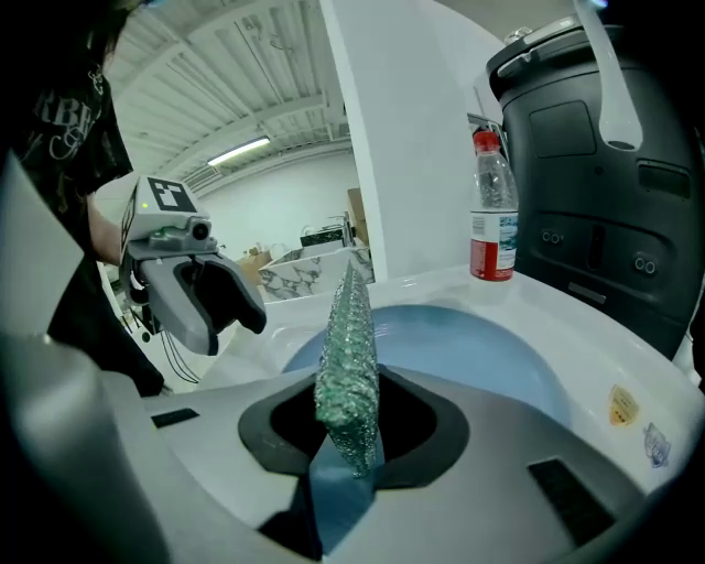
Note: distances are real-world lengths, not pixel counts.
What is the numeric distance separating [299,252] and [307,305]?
83.7cm

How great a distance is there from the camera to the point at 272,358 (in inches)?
7.77

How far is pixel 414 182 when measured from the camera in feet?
0.932

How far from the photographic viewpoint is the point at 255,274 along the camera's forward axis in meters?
3.166

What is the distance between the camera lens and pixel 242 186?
3126 millimetres

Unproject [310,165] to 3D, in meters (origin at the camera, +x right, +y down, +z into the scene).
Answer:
(-0.991, -2.555, 3.118)

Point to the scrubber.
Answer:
(345, 353)

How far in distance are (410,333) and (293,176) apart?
4084mm

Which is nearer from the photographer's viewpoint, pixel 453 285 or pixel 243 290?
pixel 243 290

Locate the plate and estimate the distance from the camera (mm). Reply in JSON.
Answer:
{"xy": [474, 353], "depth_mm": 149}

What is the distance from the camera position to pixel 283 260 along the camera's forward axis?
84.6 centimetres

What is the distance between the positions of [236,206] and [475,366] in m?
4.720

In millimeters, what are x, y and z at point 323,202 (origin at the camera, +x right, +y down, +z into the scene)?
(-712, -1783, 3419)

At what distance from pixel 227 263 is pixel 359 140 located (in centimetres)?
37.0

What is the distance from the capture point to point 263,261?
3.401 meters

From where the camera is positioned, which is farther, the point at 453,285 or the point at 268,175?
the point at 268,175

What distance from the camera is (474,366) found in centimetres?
13.7

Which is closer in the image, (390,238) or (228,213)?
(390,238)

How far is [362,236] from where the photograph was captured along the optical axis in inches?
55.07
